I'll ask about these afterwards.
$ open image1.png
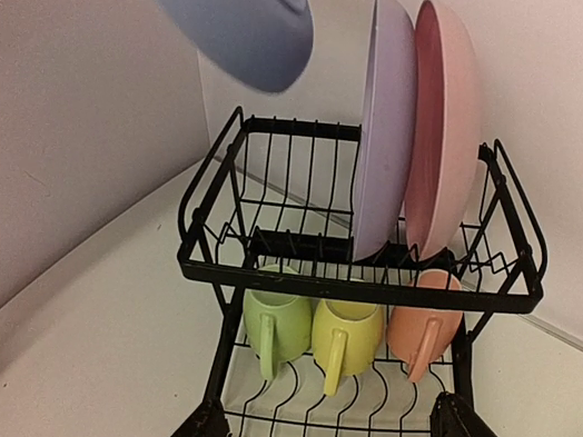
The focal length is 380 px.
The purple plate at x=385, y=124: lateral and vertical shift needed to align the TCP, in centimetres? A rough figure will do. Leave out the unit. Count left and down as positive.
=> -3, -5
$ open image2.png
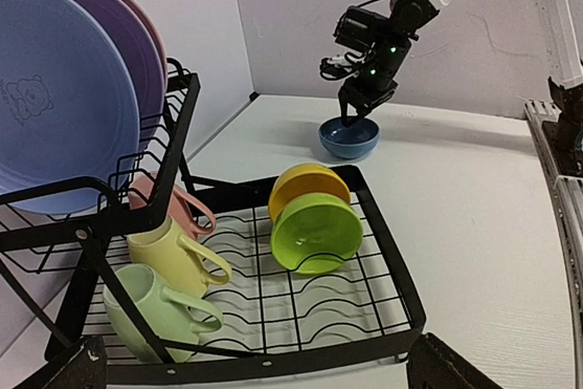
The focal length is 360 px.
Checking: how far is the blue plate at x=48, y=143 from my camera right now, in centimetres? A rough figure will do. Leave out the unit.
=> 26
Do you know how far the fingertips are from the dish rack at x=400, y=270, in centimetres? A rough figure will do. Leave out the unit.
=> 31
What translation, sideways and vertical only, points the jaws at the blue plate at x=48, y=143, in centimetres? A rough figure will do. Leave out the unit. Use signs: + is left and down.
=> +17, +0
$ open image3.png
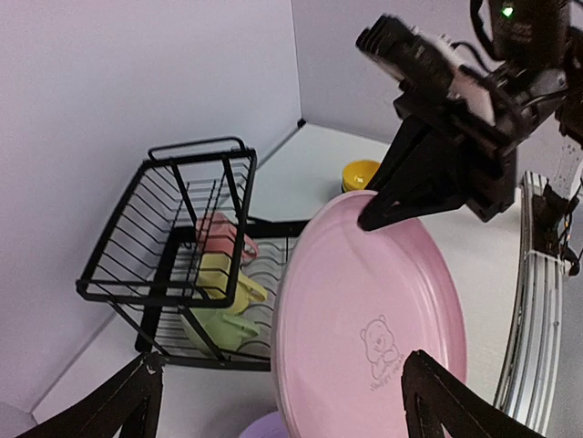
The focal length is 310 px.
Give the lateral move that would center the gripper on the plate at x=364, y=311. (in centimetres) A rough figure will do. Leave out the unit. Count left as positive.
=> -5
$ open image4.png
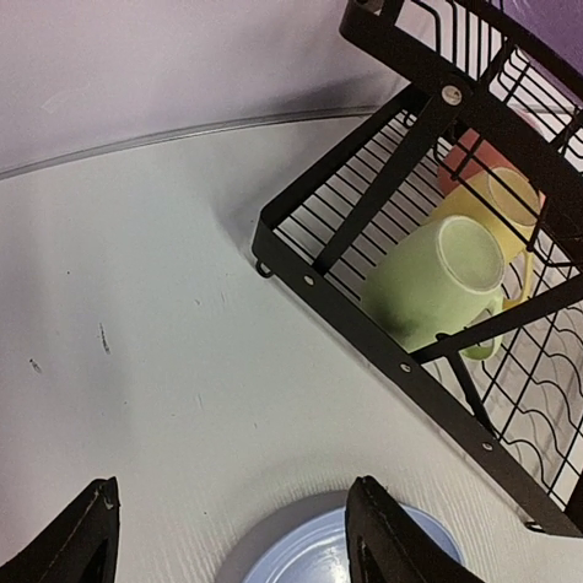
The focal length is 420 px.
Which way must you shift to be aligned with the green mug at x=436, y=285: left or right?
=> right
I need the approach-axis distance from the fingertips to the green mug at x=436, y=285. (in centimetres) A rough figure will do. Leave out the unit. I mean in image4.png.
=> 16
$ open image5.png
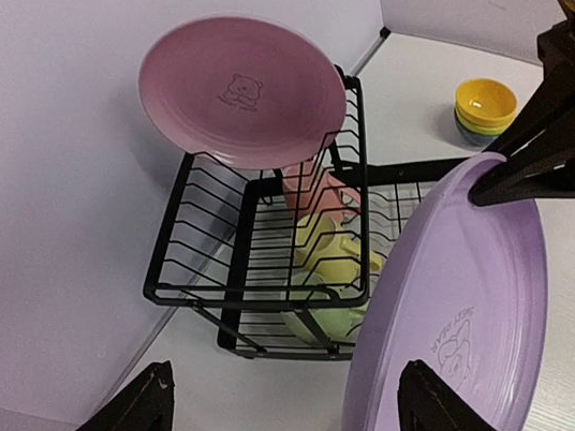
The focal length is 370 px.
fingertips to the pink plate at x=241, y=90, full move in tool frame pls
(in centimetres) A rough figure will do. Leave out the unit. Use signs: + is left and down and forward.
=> +4, -3, +30
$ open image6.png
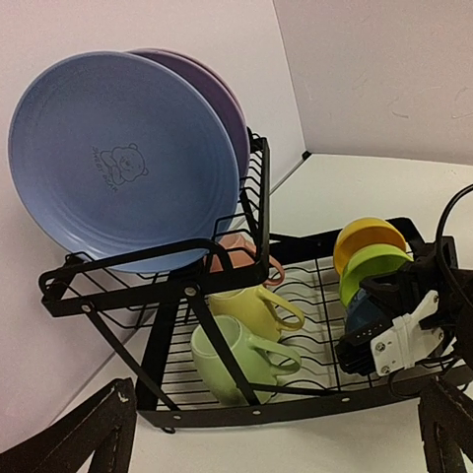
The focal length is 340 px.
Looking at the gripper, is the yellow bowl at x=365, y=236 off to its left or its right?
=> right
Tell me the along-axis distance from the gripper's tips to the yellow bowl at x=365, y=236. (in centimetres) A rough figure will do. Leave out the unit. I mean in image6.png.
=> 34
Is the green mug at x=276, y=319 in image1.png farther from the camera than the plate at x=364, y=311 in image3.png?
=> Yes.
